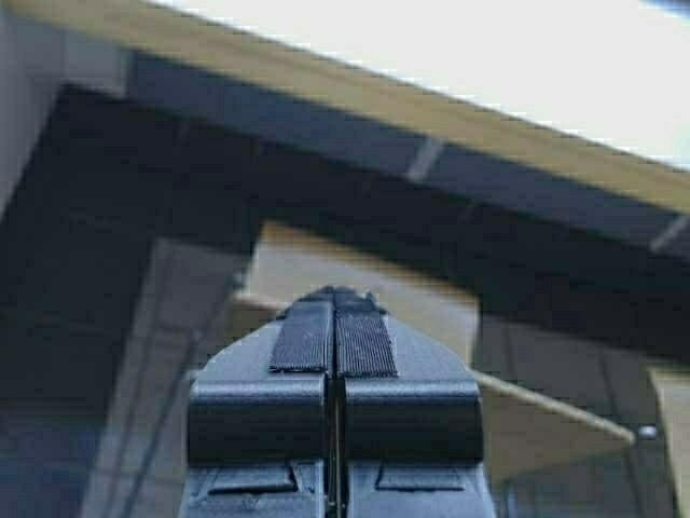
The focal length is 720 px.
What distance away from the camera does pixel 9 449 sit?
116.4cm

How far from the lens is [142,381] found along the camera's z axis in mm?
1304
